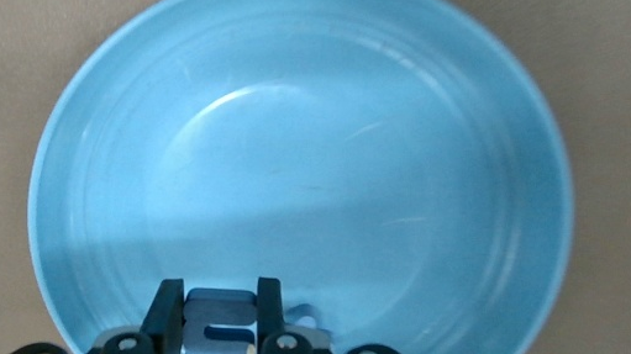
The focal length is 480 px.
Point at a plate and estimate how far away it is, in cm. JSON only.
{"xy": [343, 151], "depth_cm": 18.7}
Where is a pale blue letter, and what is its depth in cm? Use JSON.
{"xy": [220, 350], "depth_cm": 14.3}
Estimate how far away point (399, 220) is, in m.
0.193
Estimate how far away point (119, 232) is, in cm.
19.7
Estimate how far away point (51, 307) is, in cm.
18.5
